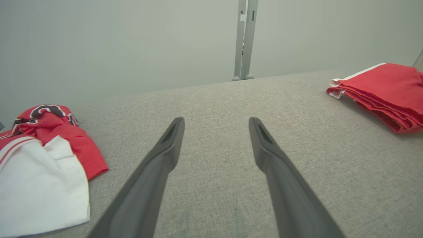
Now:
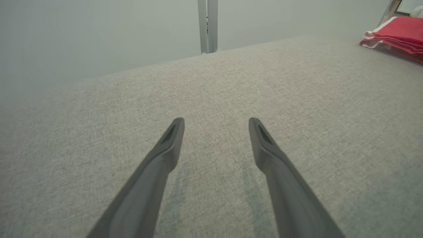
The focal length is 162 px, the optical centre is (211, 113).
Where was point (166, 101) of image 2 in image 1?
[209, 115]
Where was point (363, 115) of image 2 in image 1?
[360, 144]
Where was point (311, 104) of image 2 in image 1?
[318, 131]
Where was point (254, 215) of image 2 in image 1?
[263, 192]
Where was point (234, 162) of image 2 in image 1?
[254, 161]
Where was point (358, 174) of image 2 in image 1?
[341, 183]
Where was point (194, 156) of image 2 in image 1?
[228, 153]
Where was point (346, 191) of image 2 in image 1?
[329, 191]
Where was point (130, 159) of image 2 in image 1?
[187, 149]
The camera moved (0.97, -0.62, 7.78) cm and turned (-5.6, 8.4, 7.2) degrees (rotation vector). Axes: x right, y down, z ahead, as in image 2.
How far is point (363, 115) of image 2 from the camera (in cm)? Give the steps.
Same point in image 1: (360, 144)
Lens distortion: too large to triangulate
Depth by eye: about 16.9 cm
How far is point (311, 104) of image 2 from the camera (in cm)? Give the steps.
Same point in image 1: (318, 131)
Lens distortion: small
Without the rotation = (318, 131) rotated by (5.6, -8.4, -7.2) degrees = (287, 103)
Parallax in x = 287 - 311 = -24 px
Pixels from centre = 287 - 211 = 76 px
Depth = (focal length * move right - pixels from centre * move ahead) / parallax = (162 * 0.97 - 76 * 7.78) / (-24) = (157.14 - 591.28) / (-24) = -434.14 / (-24) = 18.1 cm
